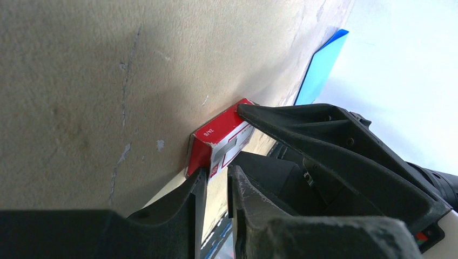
The camera sees the box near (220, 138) at a depth of 143 millimeters.
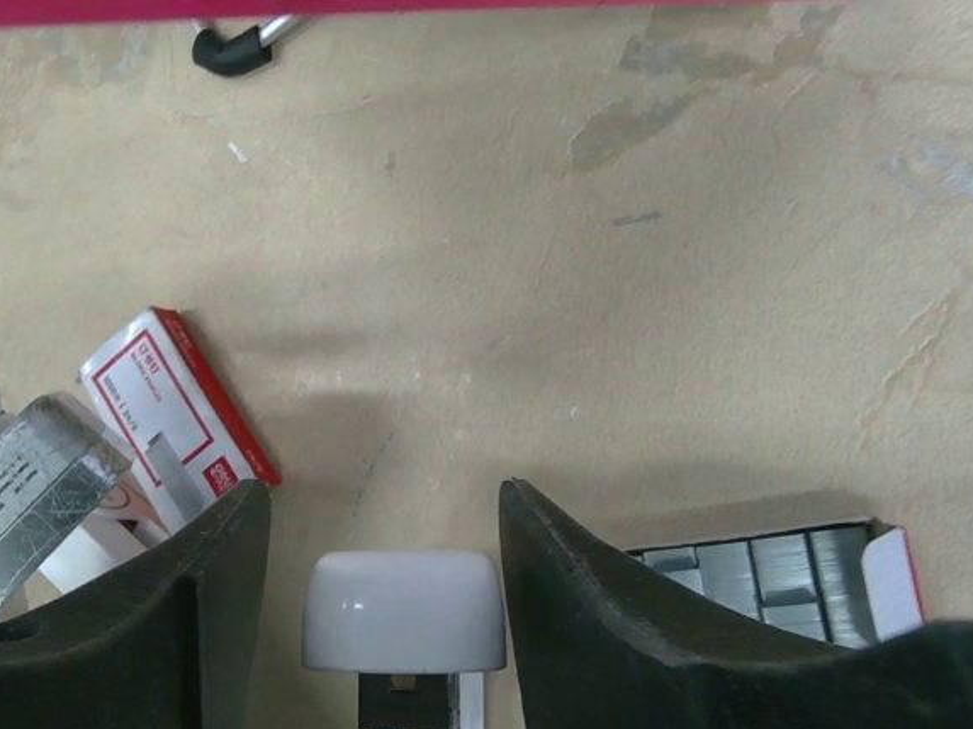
The camera sees the box near (150, 378) at a depth of 230 millimeters.
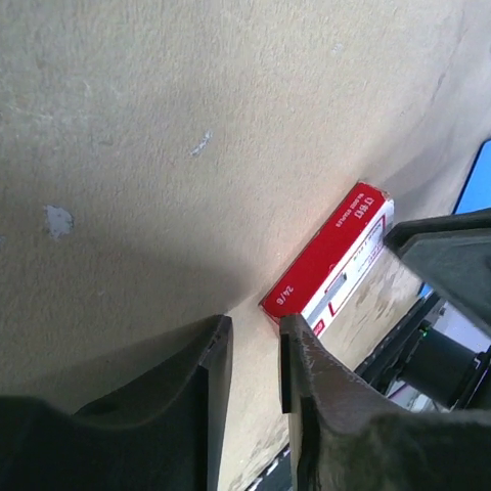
The camera sees the box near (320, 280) at a depth of 167 millimeters.
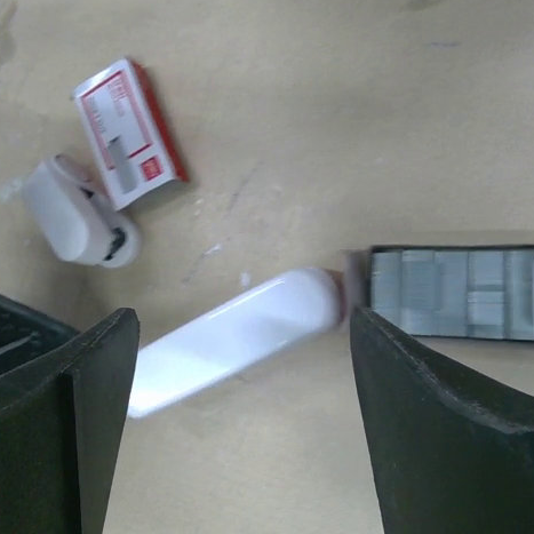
The camera sees the box near (136, 156) at a depth of 241 millimeters.
